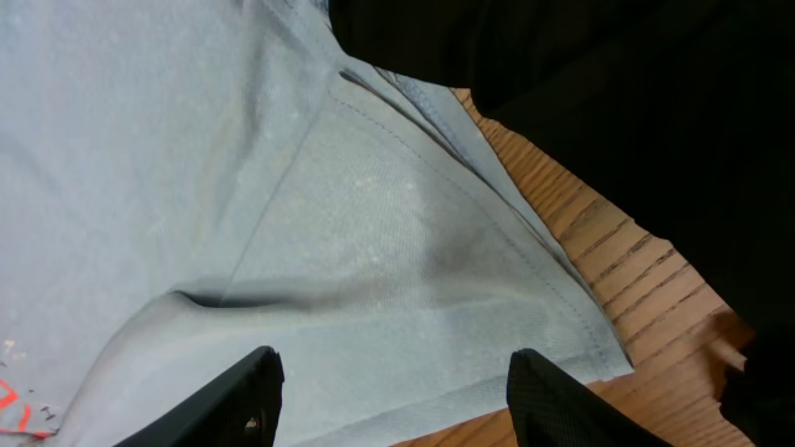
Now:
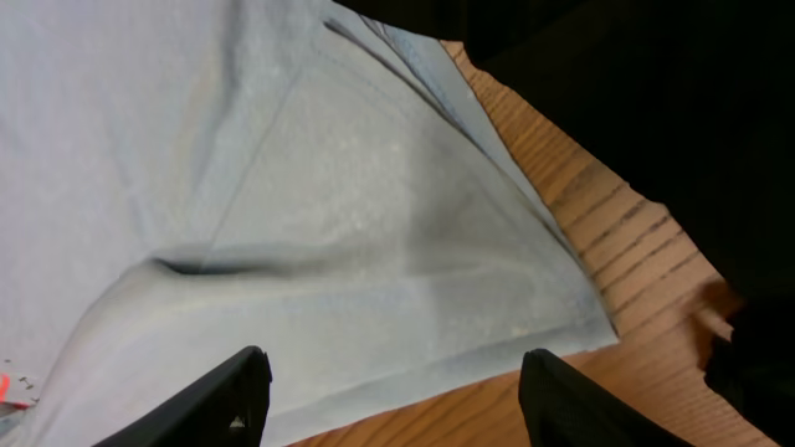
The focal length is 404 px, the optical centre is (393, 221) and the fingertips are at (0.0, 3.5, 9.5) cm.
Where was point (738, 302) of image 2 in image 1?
[749, 333]
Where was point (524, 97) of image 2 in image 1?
[530, 140]
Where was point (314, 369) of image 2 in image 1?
[333, 399]
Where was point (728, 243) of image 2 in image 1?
[734, 276]
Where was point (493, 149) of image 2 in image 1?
[503, 186]
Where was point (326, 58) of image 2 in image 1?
[341, 104]
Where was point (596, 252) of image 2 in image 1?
[606, 284]
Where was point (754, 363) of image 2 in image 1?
[768, 394]
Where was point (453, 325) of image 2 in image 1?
[468, 355]
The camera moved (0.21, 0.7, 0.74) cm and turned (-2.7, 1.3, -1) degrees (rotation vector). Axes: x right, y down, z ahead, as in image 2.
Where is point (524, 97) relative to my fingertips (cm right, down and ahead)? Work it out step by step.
In image 1: (530, 140)
Lens distortion: small
Without the rotation = (530, 140) rotated by (2.7, -1.3, 1) degrees = (523, 123)
Disparity in y = 123 - 97 = 26 px
Pixels from centre = 123 - 221 = -98 px
Depth = (focal length × move down - pixels from centre × move ahead) / disparity = (404 × 0.7 - (-98) × 0.74) / 26 = (282.8 - (-72.52)) / 26 = 355.32 / 26 = 13.7 cm
Right of the camera = (x - centre x) × depth / focal length = (524 - 393) × 13.7 / 404 = 4.4 cm
Down from the camera = (y - centre y) × depth / focal length = (97 - 221) × 13.7 / 404 = -4.2 cm
Offset = (right, down, depth) - fingertips = (4.4, -4.2, 13.7) - (0.0, 3.5, 9.5) = (4.4, -7.7, 4.2) cm
Would the fingertips close on that exact spot? no
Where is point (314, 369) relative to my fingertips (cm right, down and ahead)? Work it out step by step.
In image 1: (333, 399)
Lens distortion: small
Without the rotation = (333, 399) rotated by (2.7, -1.3, 1) degrees = (322, 376)
Disparity in x = 322 - 314 = 8 px, too small to triangulate
Estimated depth ≈ 23.8 cm
Right of the camera = (x - centre x) × depth / focal length = (314 - 393) × 23.8 / 404 = -4.7 cm
Down from the camera = (y - centre y) × depth / focal length = (369 - 221) × 23.8 / 404 = 8.7 cm
Offset = (right, down, depth) - fingertips = (-4.7, 8.7, 23.8) - (0.0, 3.5, 9.5) = (-4.7, 5.2, 14.3) cm
Would the fingertips close on that exact spot? no
